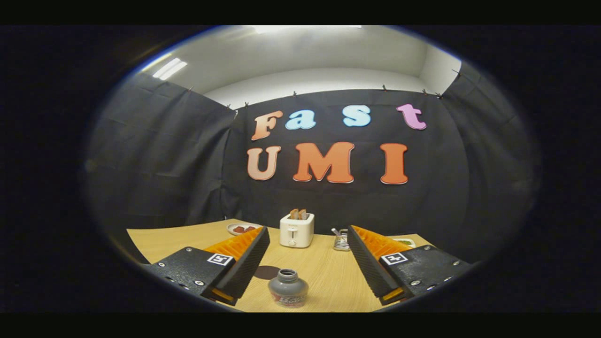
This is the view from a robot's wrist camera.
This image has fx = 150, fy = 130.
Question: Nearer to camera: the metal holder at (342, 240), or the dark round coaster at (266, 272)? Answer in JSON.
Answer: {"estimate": "dark round coaster"}

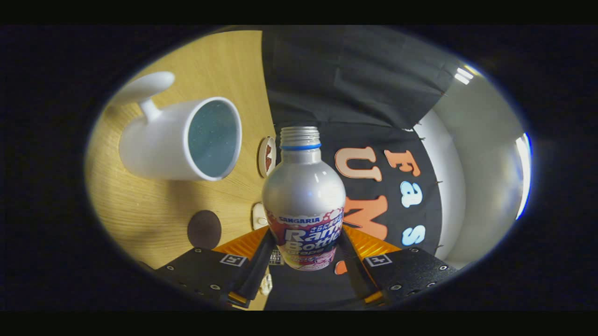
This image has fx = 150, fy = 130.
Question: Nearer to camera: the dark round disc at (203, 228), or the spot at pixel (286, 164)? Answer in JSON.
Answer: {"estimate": "spot at pixel (286, 164)"}

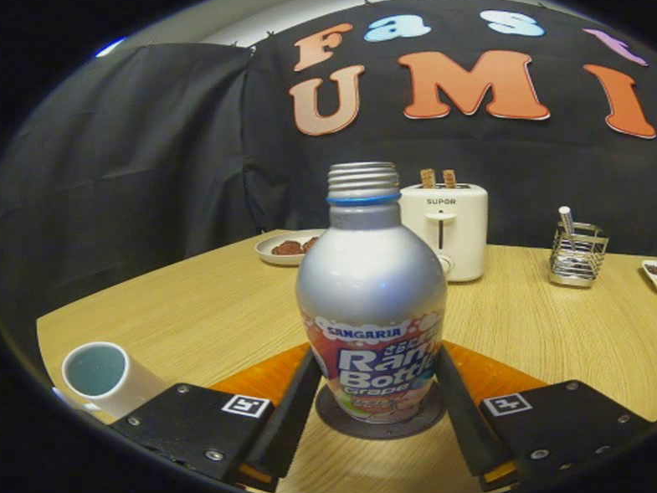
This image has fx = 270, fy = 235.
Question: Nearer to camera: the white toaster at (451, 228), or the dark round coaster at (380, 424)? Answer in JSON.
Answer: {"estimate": "dark round coaster"}

